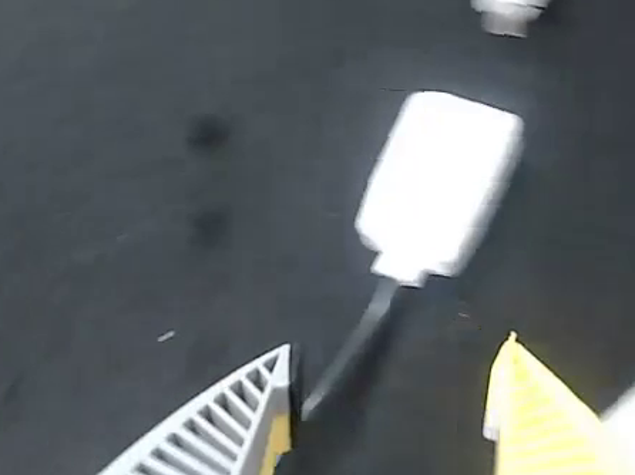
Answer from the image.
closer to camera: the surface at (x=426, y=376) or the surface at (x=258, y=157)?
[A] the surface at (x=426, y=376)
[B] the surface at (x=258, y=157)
A

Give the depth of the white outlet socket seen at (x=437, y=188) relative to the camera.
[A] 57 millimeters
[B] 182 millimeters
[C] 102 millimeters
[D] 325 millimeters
B

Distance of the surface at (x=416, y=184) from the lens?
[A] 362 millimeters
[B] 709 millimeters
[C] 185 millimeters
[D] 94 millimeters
C

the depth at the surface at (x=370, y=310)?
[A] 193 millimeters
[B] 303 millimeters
A

